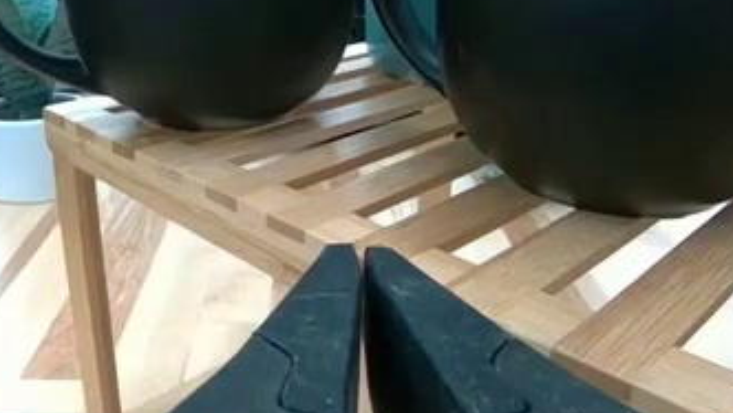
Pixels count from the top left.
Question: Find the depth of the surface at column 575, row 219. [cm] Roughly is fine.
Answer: 20 cm

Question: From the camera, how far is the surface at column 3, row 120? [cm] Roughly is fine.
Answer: 67 cm

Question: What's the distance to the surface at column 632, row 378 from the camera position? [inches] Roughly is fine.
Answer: 5 in

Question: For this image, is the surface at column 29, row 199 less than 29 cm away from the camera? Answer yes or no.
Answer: No

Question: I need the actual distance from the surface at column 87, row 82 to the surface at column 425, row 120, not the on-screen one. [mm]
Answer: 127 mm

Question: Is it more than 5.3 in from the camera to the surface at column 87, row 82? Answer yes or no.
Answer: Yes

